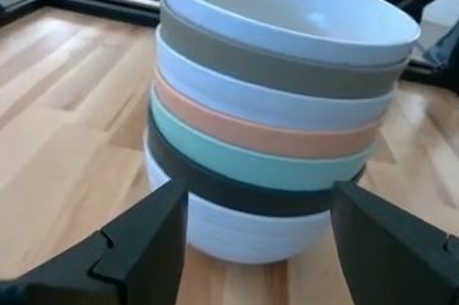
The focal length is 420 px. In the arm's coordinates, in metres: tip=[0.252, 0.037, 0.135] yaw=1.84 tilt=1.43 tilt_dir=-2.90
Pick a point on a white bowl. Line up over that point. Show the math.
White bowl: at (265, 105)
Where the gripper would land: below the image
Error right in the image ~ 0.008 m
Error up in the image ~ 0.086 m
Image right, in the arm's axes = (cos(yaw), sin(yaw)) = (cos(1.84), sin(1.84)) = (-0.266, 0.964)
Image up, in the arm's axes = (-sin(yaw), cos(yaw)) = (-0.964, -0.266)
Move = error right * image right + error up * image up = 0.008 * (-0.266, 0.964) + 0.086 * (-0.964, -0.266) = (-0.085, -0.015) m
New position = tip + move = (0.252, 0.037) + (-0.085, -0.015) = (0.167, 0.022) m
Distance to move = sqrt((-0.085)**2 + (-0.015)**2) = 0.086 m
Lined up to begin with (within 0.02 m)? 0.086 >= 0.02, so no
